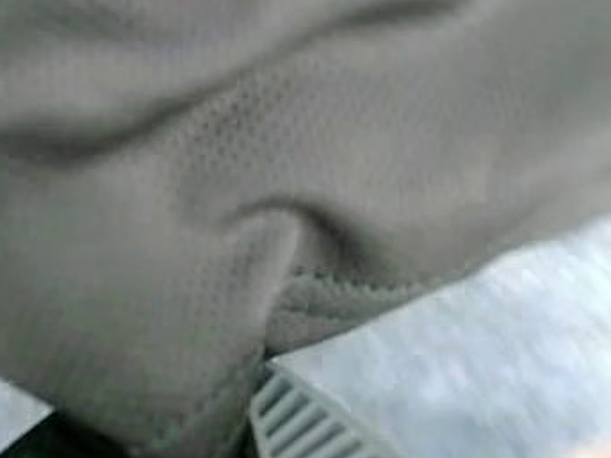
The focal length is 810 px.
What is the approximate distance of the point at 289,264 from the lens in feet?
0.40

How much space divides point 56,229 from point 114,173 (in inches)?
0.44

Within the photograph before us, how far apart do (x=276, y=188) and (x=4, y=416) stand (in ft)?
0.23

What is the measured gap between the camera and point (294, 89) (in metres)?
0.11

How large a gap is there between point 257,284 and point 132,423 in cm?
2.6

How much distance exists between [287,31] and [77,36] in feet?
0.09

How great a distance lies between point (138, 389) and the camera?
0.362 ft

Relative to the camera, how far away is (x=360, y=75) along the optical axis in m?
0.12

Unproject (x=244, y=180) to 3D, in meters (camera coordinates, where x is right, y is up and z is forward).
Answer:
(-0.008, 0.007, 0.113)

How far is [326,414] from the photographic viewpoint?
105 mm

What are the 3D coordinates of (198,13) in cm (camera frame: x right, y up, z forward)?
(-1.4, 2.9, 10.7)

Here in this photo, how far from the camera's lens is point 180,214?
0.11m

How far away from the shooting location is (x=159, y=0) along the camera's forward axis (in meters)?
0.10

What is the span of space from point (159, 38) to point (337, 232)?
39mm

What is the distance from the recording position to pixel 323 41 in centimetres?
11.4

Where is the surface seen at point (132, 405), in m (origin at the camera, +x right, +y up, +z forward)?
(-0.024, -0.024, 0.110)

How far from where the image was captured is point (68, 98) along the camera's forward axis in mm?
104
